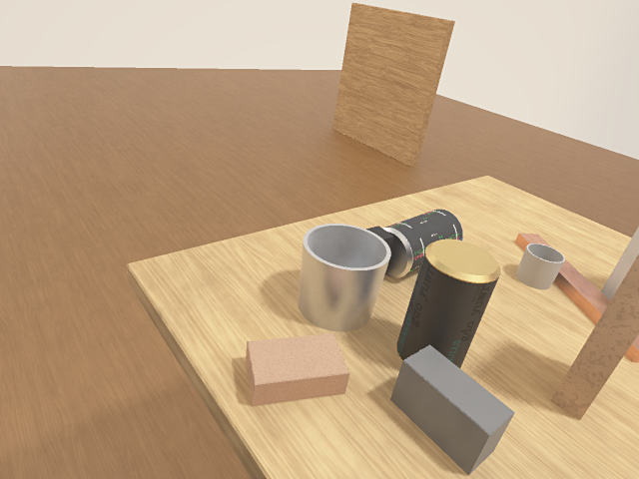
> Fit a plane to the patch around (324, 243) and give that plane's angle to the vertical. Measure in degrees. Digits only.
3
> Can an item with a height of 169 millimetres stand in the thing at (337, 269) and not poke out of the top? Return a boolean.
false
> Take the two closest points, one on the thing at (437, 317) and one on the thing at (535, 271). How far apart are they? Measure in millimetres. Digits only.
195
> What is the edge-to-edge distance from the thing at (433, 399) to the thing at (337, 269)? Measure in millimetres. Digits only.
81
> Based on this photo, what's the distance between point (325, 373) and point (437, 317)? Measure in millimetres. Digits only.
109
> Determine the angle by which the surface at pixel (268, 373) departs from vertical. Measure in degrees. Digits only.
90
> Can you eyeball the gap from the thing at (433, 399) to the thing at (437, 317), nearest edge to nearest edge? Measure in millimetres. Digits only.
9
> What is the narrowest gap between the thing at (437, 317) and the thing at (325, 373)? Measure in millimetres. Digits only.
68
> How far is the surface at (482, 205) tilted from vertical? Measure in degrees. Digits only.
90
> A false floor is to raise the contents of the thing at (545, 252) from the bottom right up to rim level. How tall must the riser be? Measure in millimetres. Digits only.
42
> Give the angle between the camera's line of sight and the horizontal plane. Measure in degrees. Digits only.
30
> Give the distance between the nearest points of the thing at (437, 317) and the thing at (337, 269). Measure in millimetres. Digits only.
35
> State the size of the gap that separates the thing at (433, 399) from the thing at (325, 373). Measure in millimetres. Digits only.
41
